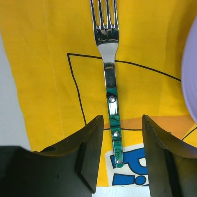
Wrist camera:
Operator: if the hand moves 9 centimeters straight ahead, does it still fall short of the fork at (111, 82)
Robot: no
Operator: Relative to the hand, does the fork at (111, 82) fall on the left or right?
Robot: Left, I think.
